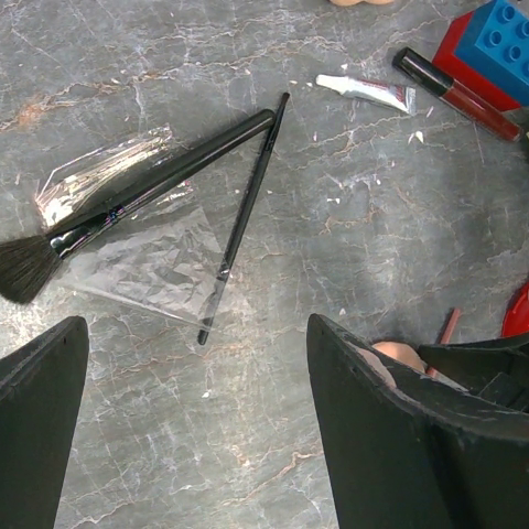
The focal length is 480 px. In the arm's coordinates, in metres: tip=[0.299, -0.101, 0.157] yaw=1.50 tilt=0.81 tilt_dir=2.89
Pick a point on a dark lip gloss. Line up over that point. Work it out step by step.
Dark lip gloss: pixel (416, 66)
Spot straight below the gripper: (152, 276)
Offset right in the picture ≈ 0.167 m
Offset up in the picture ≈ 0.130 m
Picture right, in the arm's axes = (cos(yaw), sin(yaw)) = (cos(1.50), sin(1.50)) = (0.071, 0.997)
Picture up, in the arm's axes = (-sin(yaw), cos(yaw)) = (-0.997, 0.071)
Move = offset right × picture right + offset up × picture up = 0.167 × (0.071, 0.997) + 0.130 × (-0.997, 0.071) = (-0.118, 0.176) m
New position = tip + move = (0.299, -0.101) + (-0.118, 0.176) = (0.181, 0.075) m
Distance to move = √((-0.118)² + 0.176²) = 0.212 m
Lined up to begin with (within 0.02 m)? 0.212 ≥ 0.02, so no
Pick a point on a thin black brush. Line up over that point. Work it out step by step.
Thin black brush: pixel (250, 195)
Spot straight below the gripper: (152, 276)
Offset right in the picture ≈ 0.062 m
Offset up in the picture ≈ 0.049 m
Picture right, in the arm's axes = (cos(yaw), sin(yaw)) = (cos(1.50), sin(1.50)) = (0.071, 0.997)
Picture up, in the arm's axes = (-sin(yaw), cos(yaw)) = (-0.997, 0.071)
Move = offset right × picture right + offset up × picture up = 0.062 × (0.071, 0.997) + 0.049 × (-0.997, 0.071) = (-0.044, 0.065) m
New position = tip + move = (0.299, -0.101) + (-0.044, 0.065) = (0.255, -0.036) m
Distance to move = √((-0.044)² + 0.065²) = 0.078 m
Lined up to begin with (within 0.02 m)? 0.078 ≥ 0.02, so no
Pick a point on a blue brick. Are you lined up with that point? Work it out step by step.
Blue brick: pixel (507, 49)
Spot straight below the gripper: (152, 276)
Offset right in the picture ≈ 0.208 m
Offset up in the picture ≈ 0.134 m
Picture right, in the arm's axes = (cos(yaw), sin(yaw)) = (cos(1.50), sin(1.50)) = (0.071, 0.997)
Picture up, in the arm's axes = (-sin(yaw), cos(yaw)) = (-0.997, 0.071)
Move = offset right × picture right + offset up × picture up = 0.208 × (0.071, 0.997) + 0.134 × (-0.997, 0.071) = (-0.119, 0.217) m
New position = tip + move = (0.299, -0.101) + (-0.119, 0.217) = (0.180, 0.116) m
Distance to move = √((-0.119)² + 0.217²) = 0.247 m
Lined up (within 0.02 m)? 0.247 ≥ 0.02, so no
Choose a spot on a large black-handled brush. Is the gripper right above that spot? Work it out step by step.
Large black-handled brush: pixel (23, 261)
Spot straight below the gripper: (152, 276)
Offset right in the picture ≈ -0.072 m
Offset up in the picture ≈ 0.012 m
Picture right, in the arm's axes = (cos(yaw), sin(yaw)) = (cos(1.50), sin(1.50)) = (0.071, 0.997)
Picture up, in the arm's axes = (-sin(yaw), cos(yaw)) = (-0.997, 0.071)
Move = offset right × picture right + offset up × picture up = -0.072 × (0.071, 0.997) + 0.012 × (-0.997, 0.071) = (-0.017, -0.071) m
New position = tip + move = (0.299, -0.101) + (-0.017, -0.071) = (0.282, -0.172) m
Distance to move = √((-0.017)² + (-0.071)²) = 0.073 m
Lined up (within 0.02 m)? 0.073 ≥ 0.02, so no
